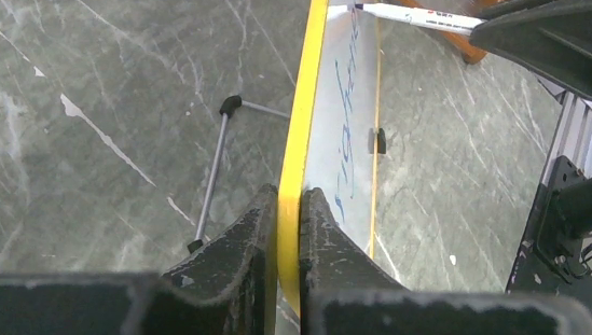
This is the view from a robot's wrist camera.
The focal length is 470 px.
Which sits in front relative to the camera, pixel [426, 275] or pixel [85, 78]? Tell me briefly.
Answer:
The nearer one is pixel [85, 78].
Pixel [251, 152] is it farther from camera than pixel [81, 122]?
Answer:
yes
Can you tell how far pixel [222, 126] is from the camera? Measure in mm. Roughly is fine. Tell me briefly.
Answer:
Estimated at 410 millimeters.
